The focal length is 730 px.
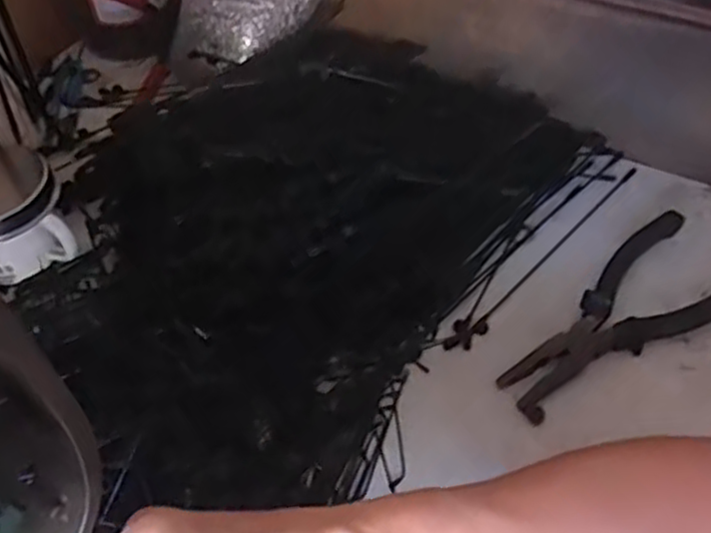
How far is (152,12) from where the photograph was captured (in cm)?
62.5

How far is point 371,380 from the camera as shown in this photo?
42.5cm

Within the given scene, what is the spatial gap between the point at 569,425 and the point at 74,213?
36.0cm

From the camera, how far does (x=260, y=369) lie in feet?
1.319

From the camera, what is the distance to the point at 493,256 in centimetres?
47.5

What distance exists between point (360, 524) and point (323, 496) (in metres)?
0.113

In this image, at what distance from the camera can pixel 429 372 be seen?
1.409 ft

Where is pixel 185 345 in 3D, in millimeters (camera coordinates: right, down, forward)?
(-96, 45, 412)

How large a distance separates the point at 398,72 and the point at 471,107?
0.208 ft

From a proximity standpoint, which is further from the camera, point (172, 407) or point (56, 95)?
point (56, 95)

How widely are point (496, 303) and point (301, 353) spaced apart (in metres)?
0.126

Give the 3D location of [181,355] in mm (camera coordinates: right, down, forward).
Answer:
(-97, 50, 407)

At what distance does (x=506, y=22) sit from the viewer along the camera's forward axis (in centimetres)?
51.4

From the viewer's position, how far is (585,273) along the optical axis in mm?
458

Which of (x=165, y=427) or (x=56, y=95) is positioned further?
(x=56, y=95)

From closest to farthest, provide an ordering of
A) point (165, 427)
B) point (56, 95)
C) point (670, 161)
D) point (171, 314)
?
1. point (165, 427)
2. point (171, 314)
3. point (670, 161)
4. point (56, 95)

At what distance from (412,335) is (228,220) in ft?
0.429

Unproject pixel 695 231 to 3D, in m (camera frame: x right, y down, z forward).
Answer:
(0.230, -0.024, 0.494)

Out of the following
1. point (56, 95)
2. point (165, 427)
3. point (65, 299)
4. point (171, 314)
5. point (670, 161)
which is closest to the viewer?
point (165, 427)

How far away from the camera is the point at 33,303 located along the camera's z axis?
463mm

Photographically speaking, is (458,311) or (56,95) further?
(56,95)

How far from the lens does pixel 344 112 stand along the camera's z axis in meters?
0.489

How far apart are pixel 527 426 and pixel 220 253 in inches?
7.97
